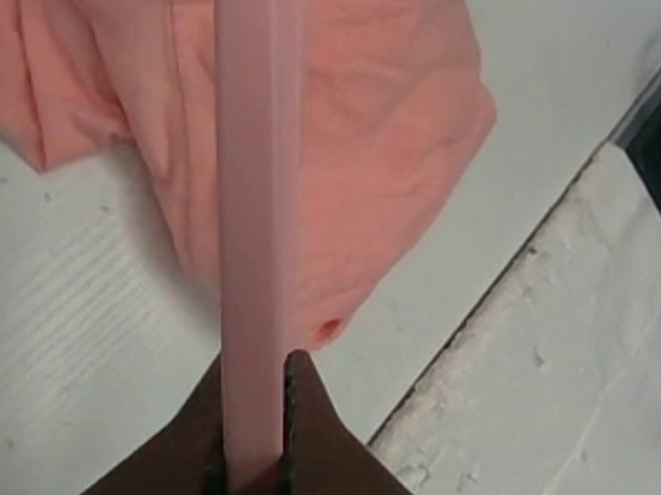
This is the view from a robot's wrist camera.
the point at (32, 255) z-depth: 11 inches
the point at (529, 80) depth value: 17 inches
farther from camera (the point at (580, 71) vs the point at (456, 169)): The point at (580, 71)
direct distance the point at (423, 297)–the point at (32, 255): 7 inches
lens-to-point at (609, 193) distance: 18 inches
